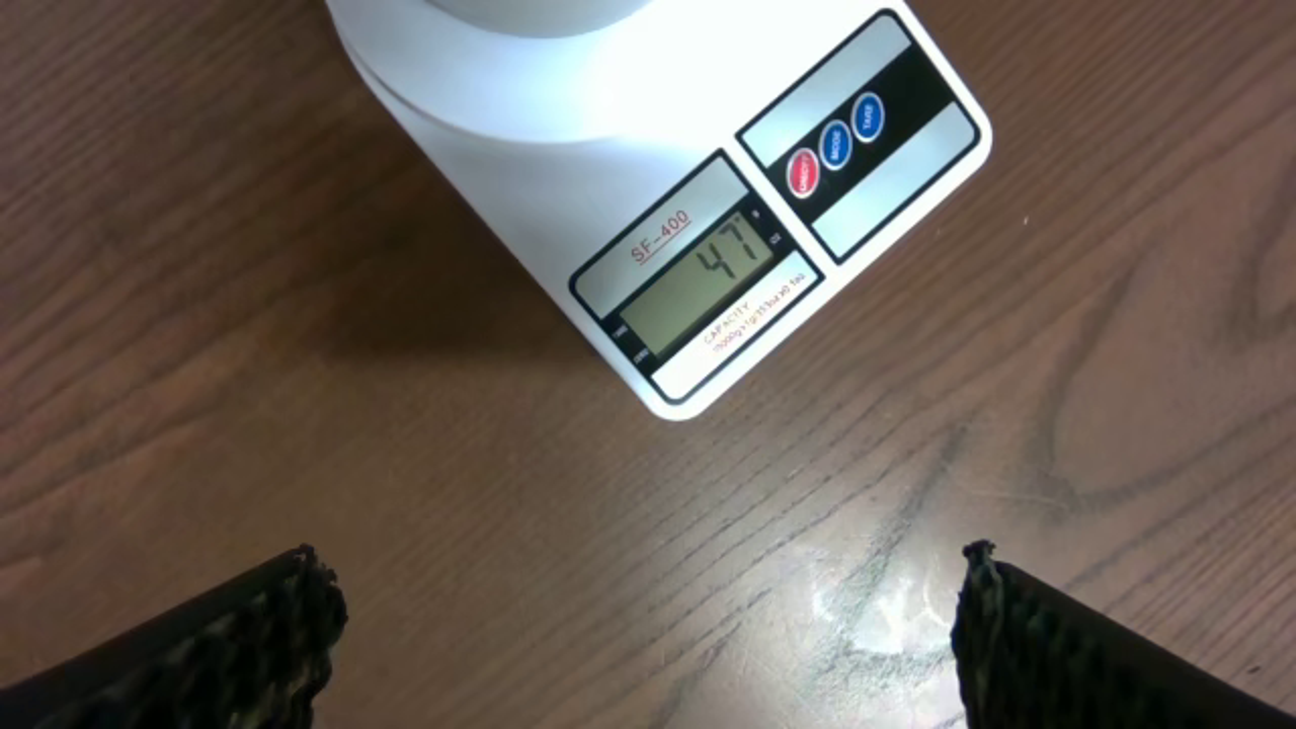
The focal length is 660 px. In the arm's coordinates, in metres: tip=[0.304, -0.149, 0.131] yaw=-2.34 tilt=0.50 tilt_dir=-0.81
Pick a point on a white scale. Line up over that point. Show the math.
White scale: pixel (545, 142)
Where the gripper would land: (641, 476)
Gap right in the picture ≈ -0.030 m
Gap up in the picture ≈ 0.107 m
Picture right, in the arm's axes = (cos(yaw), sin(yaw)) = (cos(-2.34), sin(-2.34)) = (-0.696, -0.718)
Picture up, in the arm's axes = (-sin(yaw), cos(yaw)) = (0.718, -0.696)
Move = gap right × picture right + gap up × picture up = -0.030 × (-0.696, -0.718) + 0.107 × (0.718, -0.696) = (0.098, -0.053) m
Target = tip + move = (0.304, -0.149) + (0.098, -0.053) = (0.402, -0.202) m
Distance to move = √(0.098² + (-0.053)²) = 0.111 m
Lined up to begin with (within 0.02 m)? 0.111 ≥ 0.02, so no
